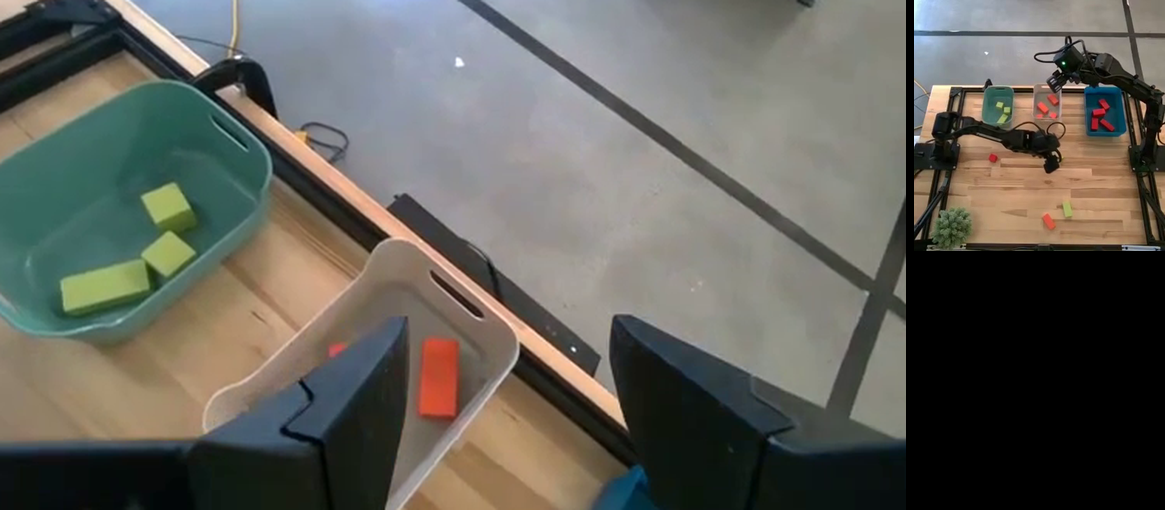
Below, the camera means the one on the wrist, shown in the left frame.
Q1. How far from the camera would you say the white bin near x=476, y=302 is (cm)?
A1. around 39.0 centimeters

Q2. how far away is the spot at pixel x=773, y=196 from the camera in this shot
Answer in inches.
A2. around 70.1 inches

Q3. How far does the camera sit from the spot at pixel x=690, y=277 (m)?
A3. around 1.561 meters

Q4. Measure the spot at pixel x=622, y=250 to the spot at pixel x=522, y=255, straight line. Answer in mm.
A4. around 336 millimeters

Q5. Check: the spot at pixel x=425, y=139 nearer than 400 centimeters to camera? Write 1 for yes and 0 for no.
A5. 1

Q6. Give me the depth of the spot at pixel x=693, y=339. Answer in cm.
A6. around 146.8 centimeters

